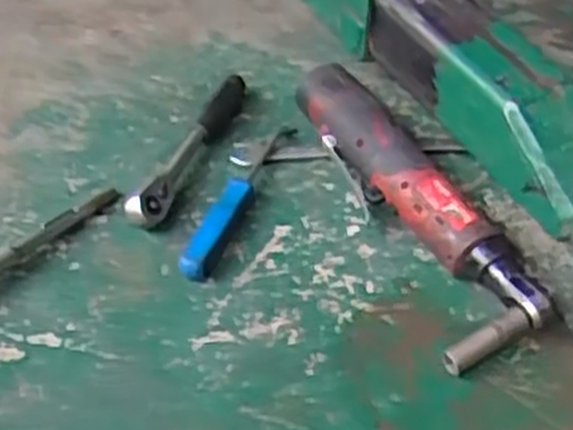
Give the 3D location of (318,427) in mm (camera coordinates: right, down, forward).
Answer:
(20, 133, 550)

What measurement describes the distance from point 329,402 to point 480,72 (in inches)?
10.37

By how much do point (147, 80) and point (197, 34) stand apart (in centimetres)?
8.5

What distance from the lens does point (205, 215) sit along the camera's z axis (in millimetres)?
692

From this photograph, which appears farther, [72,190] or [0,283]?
[72,190]

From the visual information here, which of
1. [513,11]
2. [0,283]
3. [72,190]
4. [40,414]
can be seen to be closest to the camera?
[40,414]

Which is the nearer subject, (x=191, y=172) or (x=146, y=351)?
(x=146, y=351)

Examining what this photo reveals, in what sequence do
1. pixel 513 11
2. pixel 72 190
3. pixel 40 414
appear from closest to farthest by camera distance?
1. pixel 40 414
2. pixel 72 190
3. pixel 513 11

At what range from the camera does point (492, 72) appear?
0.64 m

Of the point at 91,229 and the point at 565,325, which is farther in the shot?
the point at 91,229

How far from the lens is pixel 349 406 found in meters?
0.56

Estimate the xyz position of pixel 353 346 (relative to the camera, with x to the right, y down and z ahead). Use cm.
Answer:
(4.6, 8.9, 59.5)

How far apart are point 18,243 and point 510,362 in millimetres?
361

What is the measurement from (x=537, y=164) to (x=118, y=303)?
1.023 feet

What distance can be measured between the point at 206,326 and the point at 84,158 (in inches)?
8.44

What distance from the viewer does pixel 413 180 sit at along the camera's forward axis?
647mm

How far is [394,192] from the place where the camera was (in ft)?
2.16

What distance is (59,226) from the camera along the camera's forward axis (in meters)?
0.67

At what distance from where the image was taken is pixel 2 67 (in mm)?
840

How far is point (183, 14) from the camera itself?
2.957ft

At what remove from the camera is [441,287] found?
641 millimetres

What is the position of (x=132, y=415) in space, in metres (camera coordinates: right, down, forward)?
(-0.095, 0.124, 0.554)

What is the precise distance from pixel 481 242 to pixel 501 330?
0.07m
